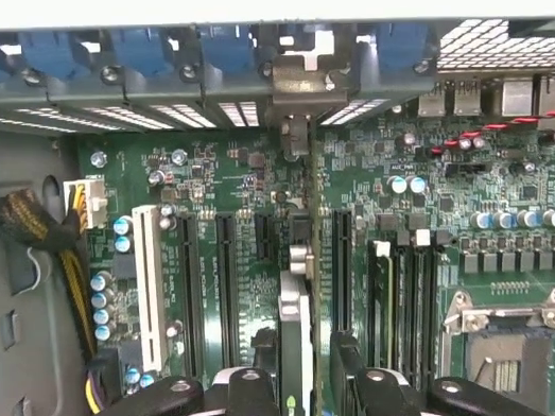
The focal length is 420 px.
Question: Estimate the camera's range to the empty processor socket at (504, 348). Measure in cm.
Answer: 23.3 centimeters

Question: So how far away from us is point (501, 136) in this picture? Measure in cm.
Answer: 22.3 centimeters

Question: Is point (504, 204) nearer the camera than point (318, 57), or is it the reverse?
Answer: point (318, 57)

Question: Can you tell if point (184, 55) is more than 19 centimeters away from the camera?
Answer: no

Question: depth from camera for point (247, 45)
Measure in cm.
Answer: 9.8 centimeters

Question: Tell me the distance between the camera and point (485, 110). Measure in cm.
Answer: 20.7 centimeters

Question: Need depth of point (148, 152) from the camera. Measure in cm.
Answer: 22.1 centimeters

